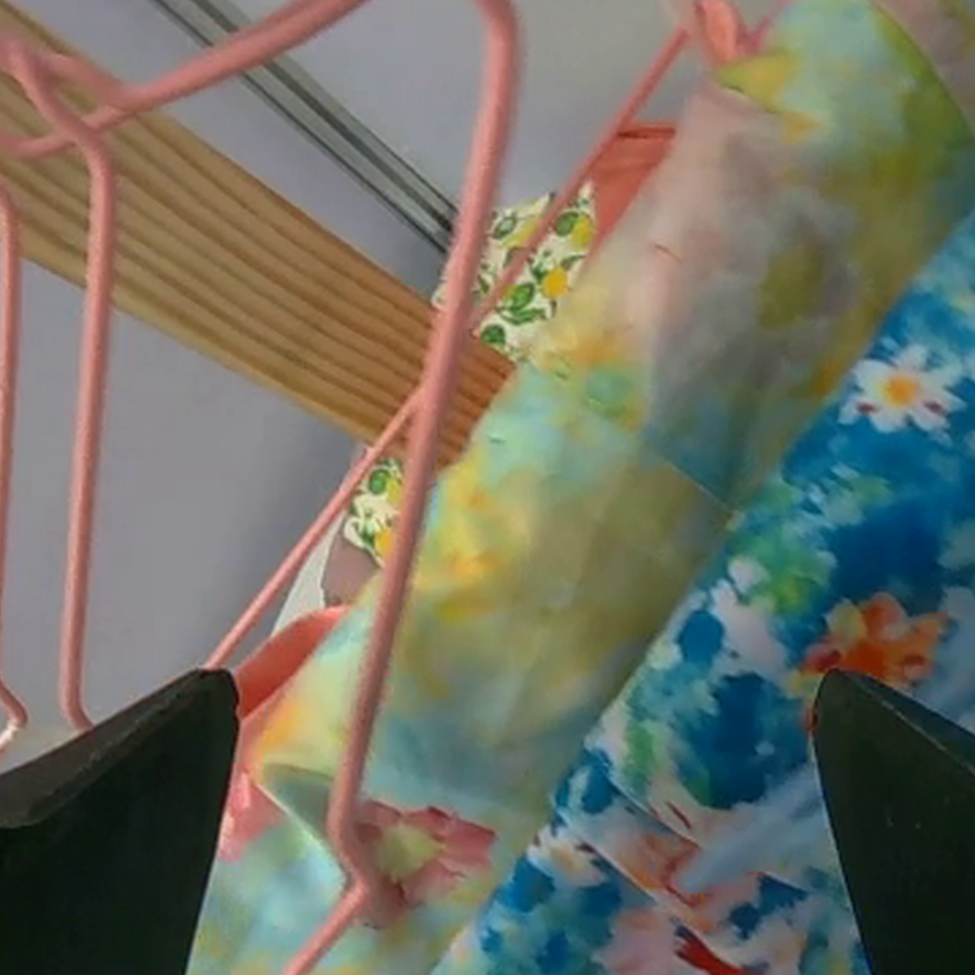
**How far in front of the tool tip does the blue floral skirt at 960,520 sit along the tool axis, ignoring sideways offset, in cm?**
about 5 cm

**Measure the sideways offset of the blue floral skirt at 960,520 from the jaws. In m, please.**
right 0.08 m

